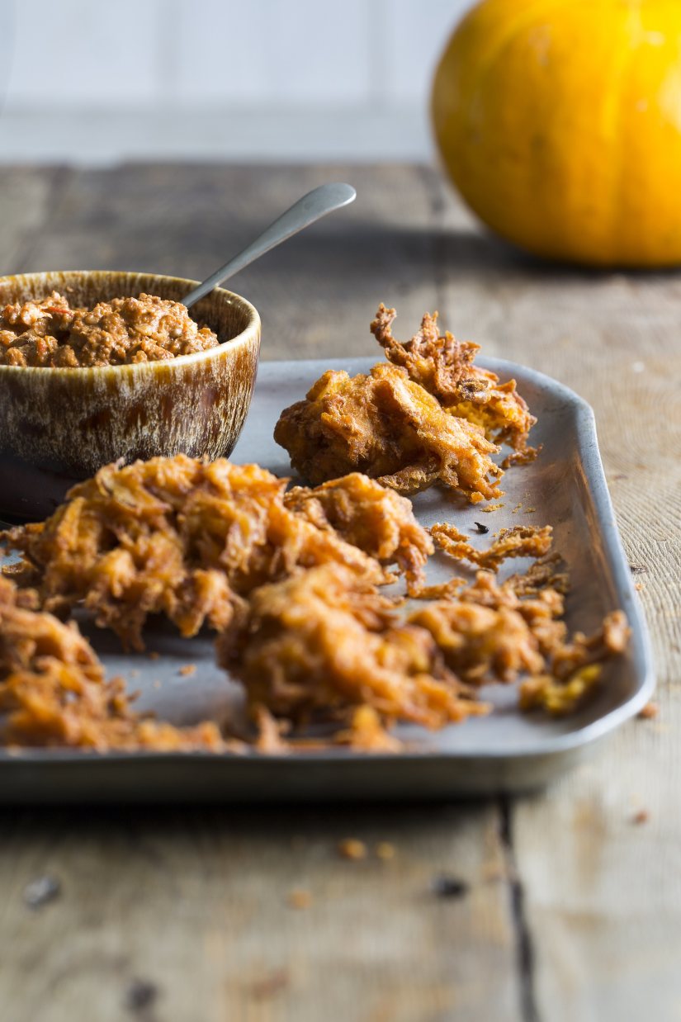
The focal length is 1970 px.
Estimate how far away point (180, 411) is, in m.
0.612
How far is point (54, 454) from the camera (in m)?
0.609
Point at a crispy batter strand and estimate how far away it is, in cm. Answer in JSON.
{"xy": [498, 546], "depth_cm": 60.0}
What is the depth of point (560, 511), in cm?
62.6
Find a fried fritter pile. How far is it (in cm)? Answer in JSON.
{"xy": [338, 653], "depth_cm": 50.1}
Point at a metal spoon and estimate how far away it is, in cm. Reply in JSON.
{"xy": [278, 232], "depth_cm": 68.7}
